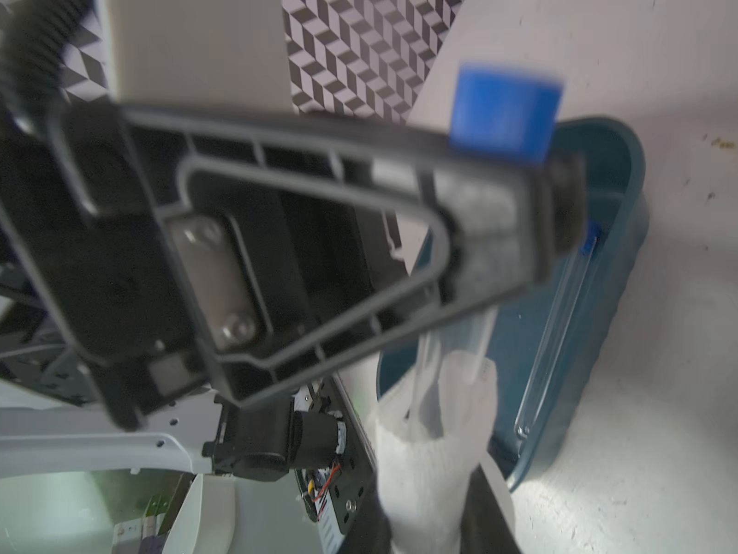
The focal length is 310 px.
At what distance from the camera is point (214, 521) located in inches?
21.14

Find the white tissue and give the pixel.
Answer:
[428,445]

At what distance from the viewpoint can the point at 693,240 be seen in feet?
0.546

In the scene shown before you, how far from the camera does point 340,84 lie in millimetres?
540

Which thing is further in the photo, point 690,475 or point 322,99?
point 322,99

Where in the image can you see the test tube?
(461, 335)

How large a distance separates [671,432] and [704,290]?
7.8 centimetres

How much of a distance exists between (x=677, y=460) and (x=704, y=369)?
1.90 inches

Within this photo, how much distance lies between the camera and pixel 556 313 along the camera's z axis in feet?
0.722

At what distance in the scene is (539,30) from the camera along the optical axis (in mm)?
351

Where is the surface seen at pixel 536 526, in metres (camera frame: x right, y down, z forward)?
(0.110, 0.153, 0.185)

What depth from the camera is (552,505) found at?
0.597 ft

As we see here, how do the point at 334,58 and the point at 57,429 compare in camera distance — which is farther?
the point at 334,58

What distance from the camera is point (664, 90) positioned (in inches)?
8.34

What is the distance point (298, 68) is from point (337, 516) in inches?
22.87

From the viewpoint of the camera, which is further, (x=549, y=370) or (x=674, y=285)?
(x=549, y=370)

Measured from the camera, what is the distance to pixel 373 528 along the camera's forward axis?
6.2 centimetres

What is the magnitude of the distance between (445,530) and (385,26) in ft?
2.109

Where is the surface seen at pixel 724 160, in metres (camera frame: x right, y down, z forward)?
(0.219, -0.068, 0.167)

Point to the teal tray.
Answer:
(624,157)
